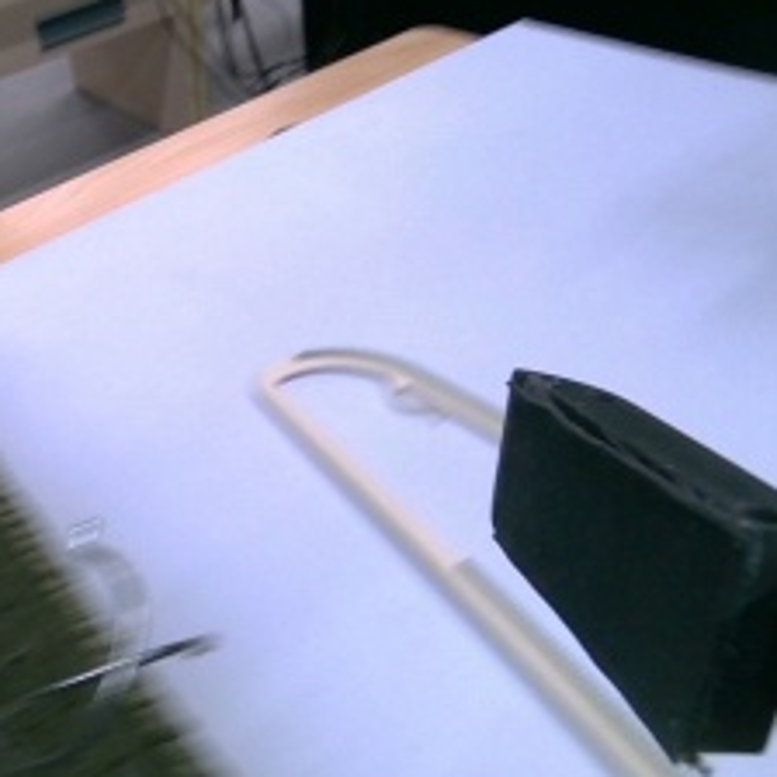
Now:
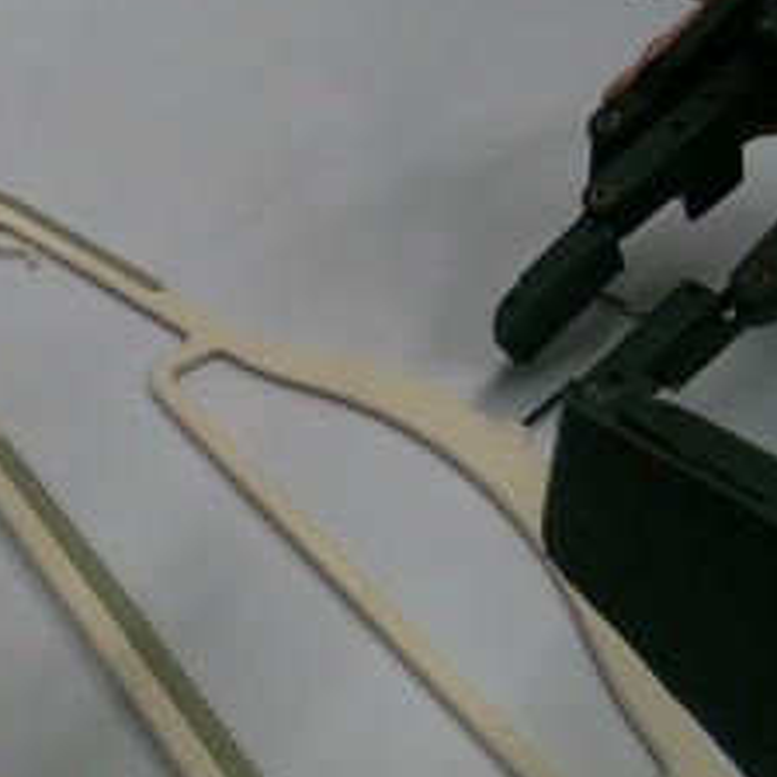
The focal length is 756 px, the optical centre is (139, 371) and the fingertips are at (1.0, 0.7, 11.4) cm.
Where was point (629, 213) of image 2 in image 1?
out of view
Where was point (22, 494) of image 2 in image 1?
[489, 607]
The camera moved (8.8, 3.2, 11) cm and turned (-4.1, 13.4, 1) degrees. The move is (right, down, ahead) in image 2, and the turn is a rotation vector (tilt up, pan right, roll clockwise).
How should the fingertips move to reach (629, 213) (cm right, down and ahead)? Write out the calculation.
Match in image 1: out of view, so can't triangulate
Depth ≈ 20.6 cm
Right of the camera ≈ 13.5 cm
Down from the camera ≈ -4.4 cm
From the fingertips = (right, down, depth) - fingertips = (13.5, -4.4, 20.6) - (1.0, 0.7, 11.4) = (12.5, -5.1, 9.2) cm
Is that point where the fingertips would close? no
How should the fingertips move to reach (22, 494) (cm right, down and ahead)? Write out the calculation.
Match in image 1: (489, 607)
Lens distortion: small
Without the rotation = (489, 607) rotated by (4.1, -13.4, -1) degrees = (291, 530)
Shift in x = 291 - 22 = 269 px
Pixels from centre = 291 - 139 = 152 px
Depth = (focal length * move right - pixels from centre * move ahead) / shift = (756 * 8.8 - 152 * 11) / 269 = (6652.8 - 1672) / 269 = 4980.8 / 269 = 18.5 cm
Right of the camera = (x - centre x) * depth / focal length = (22 - 139) * 18.5 / 756 = -2.9 cm
Down from the camera = (y - centre y) * depth / focal length = (494 - 371) * 18.5 / 756 = 3.0 cm
From the fingertips = (right, down, depth) - fingertips = (-2.9, 3.0, 18.5) - (1.0, 0.7, 11.4) = (-3.9, 2.3, 7.1) cm
Is that point where the fingertips would close? no
